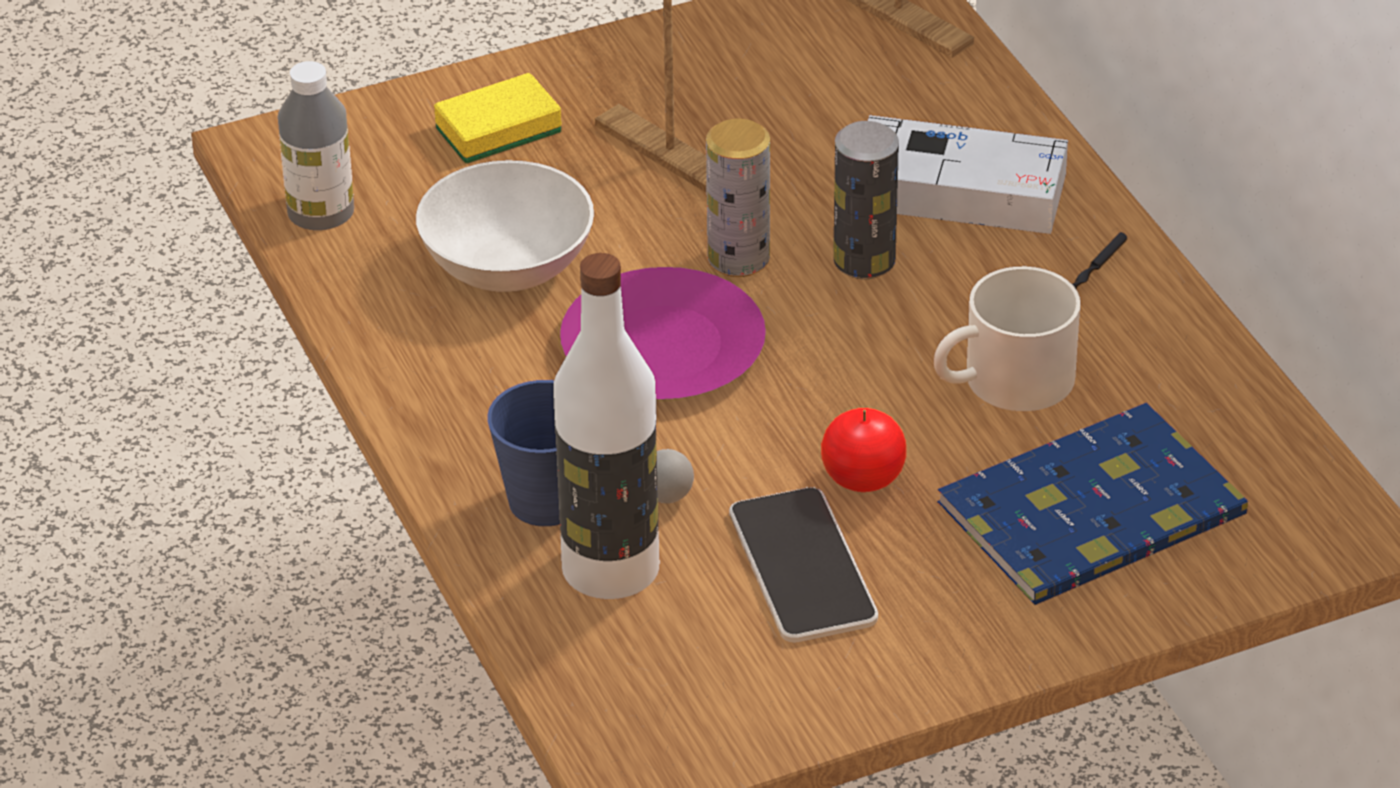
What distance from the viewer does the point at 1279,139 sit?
3320 millimetres

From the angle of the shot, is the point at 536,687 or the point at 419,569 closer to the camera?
the point at 536,687

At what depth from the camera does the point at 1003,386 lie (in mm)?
3220

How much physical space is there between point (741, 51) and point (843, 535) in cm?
65.1

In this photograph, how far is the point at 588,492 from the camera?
3001mm

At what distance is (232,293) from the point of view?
436.7 centimetres

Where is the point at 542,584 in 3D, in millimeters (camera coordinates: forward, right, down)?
(3084, -122, 148)

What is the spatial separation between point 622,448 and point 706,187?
528 mm

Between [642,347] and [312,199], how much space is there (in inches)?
12.96

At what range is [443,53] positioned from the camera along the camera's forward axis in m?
4.70

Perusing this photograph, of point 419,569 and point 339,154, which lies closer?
point 339,154

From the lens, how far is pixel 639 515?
3.03 meters

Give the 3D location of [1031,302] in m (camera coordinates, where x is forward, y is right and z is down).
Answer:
(3.267, 0.273, -0.075)

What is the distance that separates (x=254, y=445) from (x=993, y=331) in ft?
3.99

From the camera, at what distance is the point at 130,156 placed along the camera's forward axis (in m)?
4.56

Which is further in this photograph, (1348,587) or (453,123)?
(453,123)

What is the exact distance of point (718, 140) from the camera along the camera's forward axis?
329.1cm
